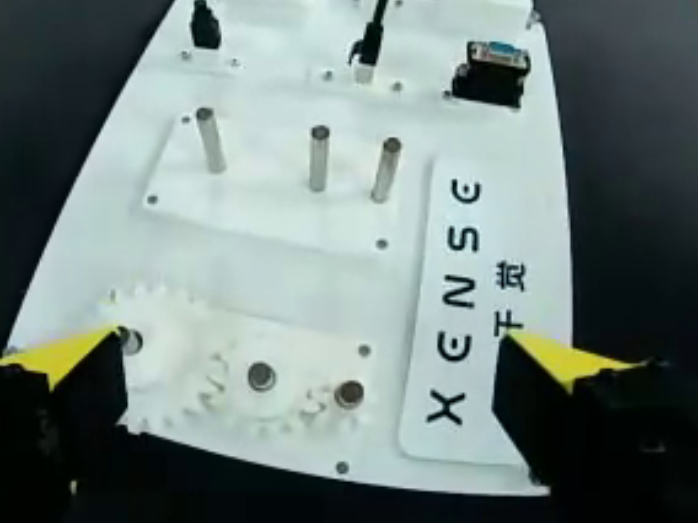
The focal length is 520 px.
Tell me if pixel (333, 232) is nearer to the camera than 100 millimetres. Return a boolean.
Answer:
false
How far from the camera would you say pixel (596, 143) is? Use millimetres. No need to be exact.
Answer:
Its depth is about 283 millimetres.
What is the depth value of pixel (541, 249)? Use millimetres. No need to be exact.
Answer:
Pixel (541, 249) sits about 247 millimetres away.
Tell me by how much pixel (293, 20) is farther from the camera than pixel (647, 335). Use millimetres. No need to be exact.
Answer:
by 72 millimetres
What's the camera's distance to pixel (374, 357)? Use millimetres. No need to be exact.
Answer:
Its depth is about 216 millimetres.
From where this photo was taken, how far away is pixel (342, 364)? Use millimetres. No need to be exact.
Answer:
Looks like 213 millimetres.
